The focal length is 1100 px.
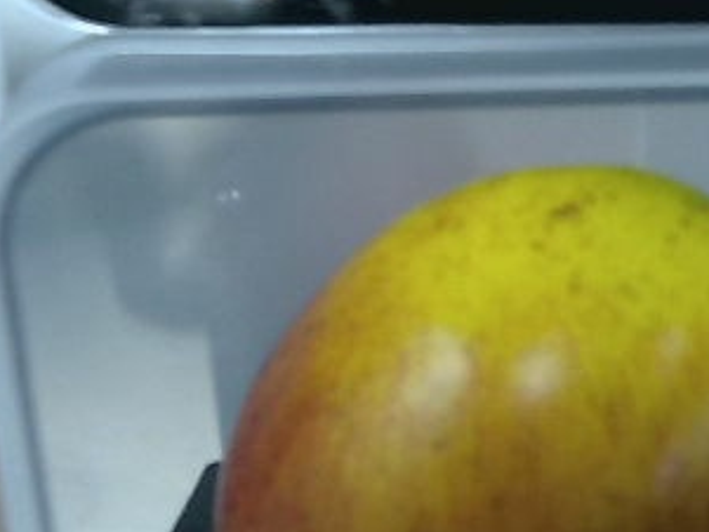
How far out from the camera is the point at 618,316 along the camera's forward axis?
0.415ft

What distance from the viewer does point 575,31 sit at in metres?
0.171

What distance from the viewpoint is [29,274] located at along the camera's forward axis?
186 millimetres

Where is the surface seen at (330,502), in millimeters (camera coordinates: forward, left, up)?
(125, 3, -26)

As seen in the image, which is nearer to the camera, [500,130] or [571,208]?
[571,208]

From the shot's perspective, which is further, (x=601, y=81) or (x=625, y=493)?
(x=601, y=81)

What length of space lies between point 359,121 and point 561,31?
0.035m

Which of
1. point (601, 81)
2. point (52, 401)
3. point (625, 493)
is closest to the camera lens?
point (625, 493)

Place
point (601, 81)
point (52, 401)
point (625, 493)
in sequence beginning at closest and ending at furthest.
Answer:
point (625, 493) → point (601, 81) → point (52, 401)

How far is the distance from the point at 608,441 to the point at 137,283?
9.3cm

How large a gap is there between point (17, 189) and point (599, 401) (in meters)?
0.102

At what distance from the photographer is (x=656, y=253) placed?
0.432 feet

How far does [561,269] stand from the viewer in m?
0.129

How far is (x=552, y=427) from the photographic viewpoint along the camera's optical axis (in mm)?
122

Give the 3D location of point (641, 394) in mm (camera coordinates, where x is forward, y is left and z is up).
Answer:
(124, -32, -14)

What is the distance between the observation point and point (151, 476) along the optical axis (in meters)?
0.208

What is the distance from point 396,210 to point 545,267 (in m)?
0.054

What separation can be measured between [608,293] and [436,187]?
55mm

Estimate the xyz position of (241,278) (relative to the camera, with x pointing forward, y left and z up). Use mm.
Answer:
(187, 19, -2)

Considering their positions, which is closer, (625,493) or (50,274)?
(625,493)

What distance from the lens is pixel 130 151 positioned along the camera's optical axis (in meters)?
0.175

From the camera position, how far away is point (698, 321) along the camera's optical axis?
12.9cm

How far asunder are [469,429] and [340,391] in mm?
16
